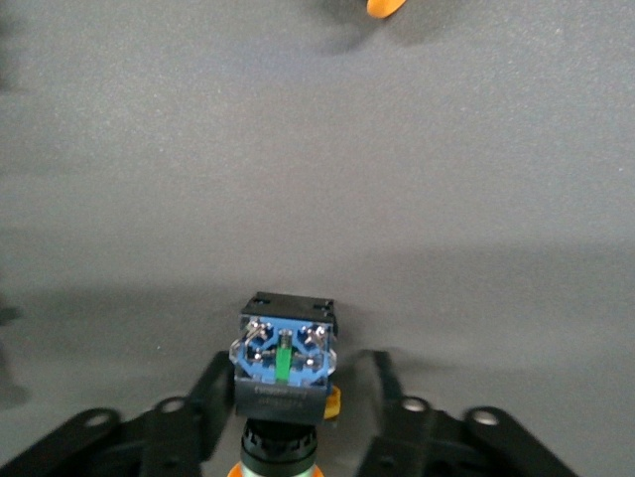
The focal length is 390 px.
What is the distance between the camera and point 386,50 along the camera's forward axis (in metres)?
0.141

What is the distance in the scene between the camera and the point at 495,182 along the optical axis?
0.481 feet

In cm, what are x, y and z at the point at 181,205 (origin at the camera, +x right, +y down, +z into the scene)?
(-5.6, -1.4, 15.4)

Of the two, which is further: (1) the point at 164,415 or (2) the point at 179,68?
(2) the point at 179,68

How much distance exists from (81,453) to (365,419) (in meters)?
0.108

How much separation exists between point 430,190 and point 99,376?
0.162 m

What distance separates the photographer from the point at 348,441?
0.166 metres

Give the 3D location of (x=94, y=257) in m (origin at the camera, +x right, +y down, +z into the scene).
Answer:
(-0.094, 0.007, 0.159)

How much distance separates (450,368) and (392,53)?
127 millimetres

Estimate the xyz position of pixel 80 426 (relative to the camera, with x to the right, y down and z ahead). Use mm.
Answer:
(-66, 51, 104)

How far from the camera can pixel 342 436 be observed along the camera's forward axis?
0.544 feet

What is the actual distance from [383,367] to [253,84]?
0.382ft

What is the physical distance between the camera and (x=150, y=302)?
161mm

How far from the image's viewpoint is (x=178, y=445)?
0.301 ft

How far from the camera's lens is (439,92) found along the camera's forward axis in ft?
0.469

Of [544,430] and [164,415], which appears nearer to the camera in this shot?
[164,415]

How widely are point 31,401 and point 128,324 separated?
6.1 cm

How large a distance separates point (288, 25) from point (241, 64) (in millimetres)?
22

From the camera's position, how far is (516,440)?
9.6 cm

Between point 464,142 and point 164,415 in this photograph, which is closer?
point 164,415

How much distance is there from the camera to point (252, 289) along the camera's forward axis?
0.518ft
